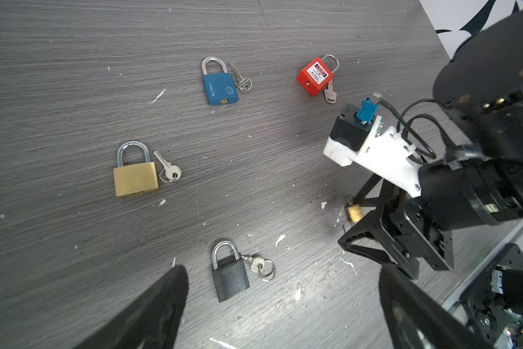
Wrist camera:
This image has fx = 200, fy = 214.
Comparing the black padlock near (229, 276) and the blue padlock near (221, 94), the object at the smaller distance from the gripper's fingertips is the black padlock.
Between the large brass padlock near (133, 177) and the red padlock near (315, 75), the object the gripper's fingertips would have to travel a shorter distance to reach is the large brass padlock.
